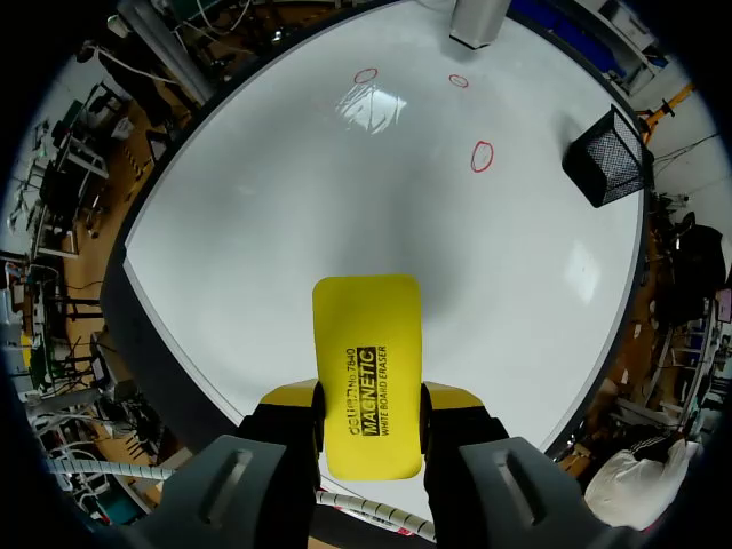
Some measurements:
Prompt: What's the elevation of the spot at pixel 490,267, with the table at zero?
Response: It's 0 mm up.

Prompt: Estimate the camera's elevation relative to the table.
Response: It's 191 mm up.

